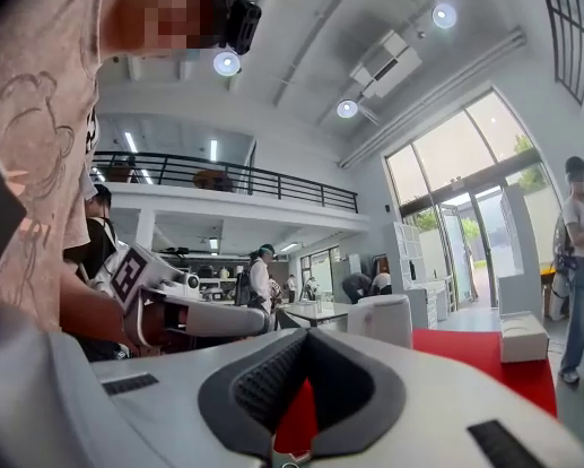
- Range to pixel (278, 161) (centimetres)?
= 393.6
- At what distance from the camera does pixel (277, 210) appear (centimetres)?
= 323.3
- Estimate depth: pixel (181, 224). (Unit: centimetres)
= 345.1
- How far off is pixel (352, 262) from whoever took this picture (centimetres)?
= 388.0
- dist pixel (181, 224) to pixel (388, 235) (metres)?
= 4.097
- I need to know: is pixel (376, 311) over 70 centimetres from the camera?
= No.
